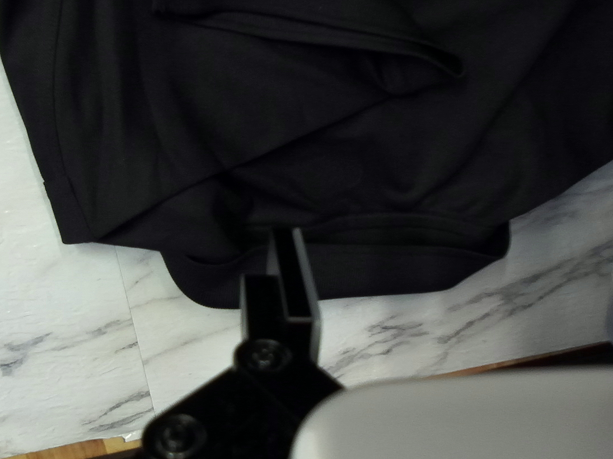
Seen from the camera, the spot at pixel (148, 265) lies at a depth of 12.9 inches.
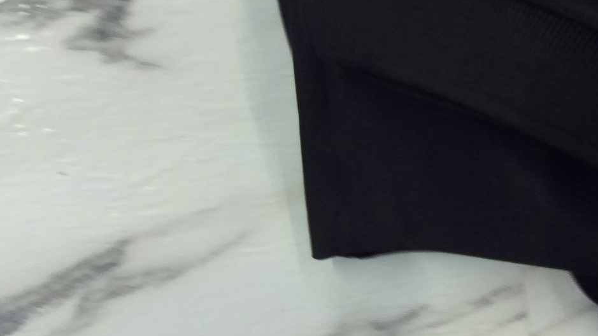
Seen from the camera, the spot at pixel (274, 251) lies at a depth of 11.8 inches.
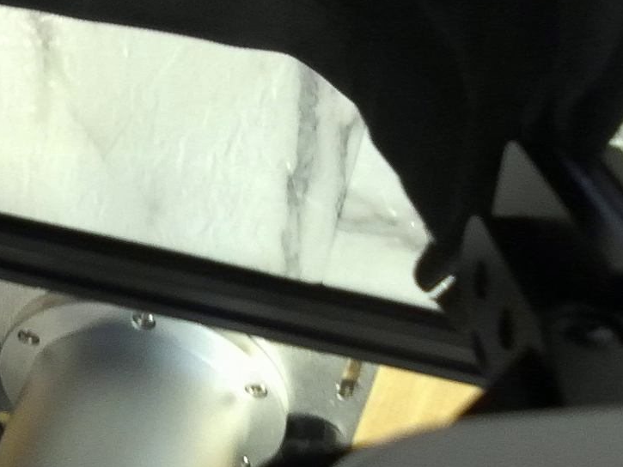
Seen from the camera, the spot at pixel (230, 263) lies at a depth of 13.5 inches.
